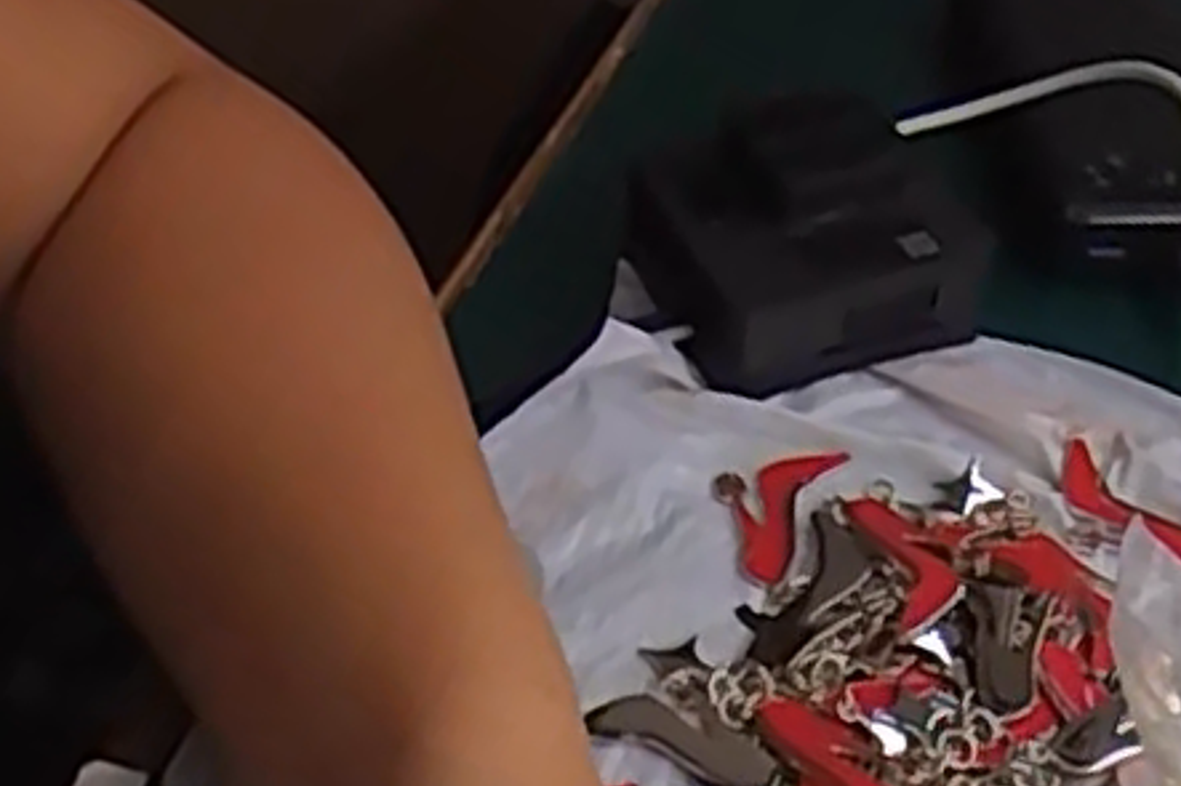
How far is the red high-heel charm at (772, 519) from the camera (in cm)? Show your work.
Edges: (845, 453), (749, 582)
Actual span ~ 3.8 cm
Span in the image = sqrt((845 - 749)**2 + (582 - 453)**2) = 161 px
Focal length ~ 1610 px
Depth = focal length * actual span / span in the image = 1610 * 3.8 / 161 = 38.0 cm
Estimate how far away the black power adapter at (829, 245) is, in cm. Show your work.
Edges: (623, 252), (990, 252)
Actual span ~ 9.7 cm
Span in the image = 990 - 623 = 367 px
Depth = focal length * actual span / span in the image = 1610 * 9.7 / 367 = 42.6 cm
